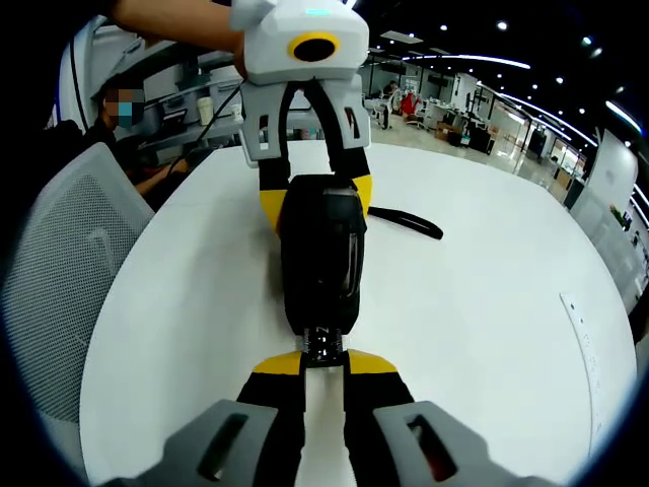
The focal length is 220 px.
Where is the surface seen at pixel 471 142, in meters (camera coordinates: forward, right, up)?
(3.316, 2.965, 2.251)

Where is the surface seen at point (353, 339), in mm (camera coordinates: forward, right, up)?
(140, 17, -62)

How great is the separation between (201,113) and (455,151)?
3748 millimetres

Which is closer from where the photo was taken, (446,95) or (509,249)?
(509,249)

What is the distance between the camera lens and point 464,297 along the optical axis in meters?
0.165

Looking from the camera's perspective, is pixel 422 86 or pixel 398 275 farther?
pixel 422 86

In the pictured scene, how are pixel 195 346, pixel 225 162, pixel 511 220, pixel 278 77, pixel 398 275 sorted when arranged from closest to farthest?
1. pixel 278 77
2. pixel 195 346
3. pixel 398 275
4. pixel 511 220
5. pixel 225 162

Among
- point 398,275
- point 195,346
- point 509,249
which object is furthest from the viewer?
point 509,249

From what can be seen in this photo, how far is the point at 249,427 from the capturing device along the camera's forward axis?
0.147 ft

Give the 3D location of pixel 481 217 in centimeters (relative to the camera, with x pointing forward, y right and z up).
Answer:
(26.1, 23.0, 5.0)

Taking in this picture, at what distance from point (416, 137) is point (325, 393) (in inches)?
159.89

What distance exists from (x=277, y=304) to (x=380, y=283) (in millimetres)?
86

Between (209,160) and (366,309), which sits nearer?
(366,309)

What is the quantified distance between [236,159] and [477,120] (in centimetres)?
499.6

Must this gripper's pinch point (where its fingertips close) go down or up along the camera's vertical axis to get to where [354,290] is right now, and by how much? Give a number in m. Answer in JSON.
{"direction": "up", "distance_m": 0.041}

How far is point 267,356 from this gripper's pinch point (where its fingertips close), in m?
0.046

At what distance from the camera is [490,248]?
0.704ft

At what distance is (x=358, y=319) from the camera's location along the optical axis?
0.497 ft

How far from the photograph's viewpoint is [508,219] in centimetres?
27.0

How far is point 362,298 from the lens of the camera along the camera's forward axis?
0.164 meters

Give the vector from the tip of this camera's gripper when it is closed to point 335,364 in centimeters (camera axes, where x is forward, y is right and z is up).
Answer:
(-1.2, 0.0, -0.5)

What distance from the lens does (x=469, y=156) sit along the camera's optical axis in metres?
2.910

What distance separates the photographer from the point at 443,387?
11.2cm

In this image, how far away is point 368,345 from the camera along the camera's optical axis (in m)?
0.137

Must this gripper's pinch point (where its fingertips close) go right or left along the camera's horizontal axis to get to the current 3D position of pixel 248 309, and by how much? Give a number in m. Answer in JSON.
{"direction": "left", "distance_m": 0.064}

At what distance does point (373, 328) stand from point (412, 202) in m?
0.190

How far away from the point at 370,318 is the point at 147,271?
0.224m
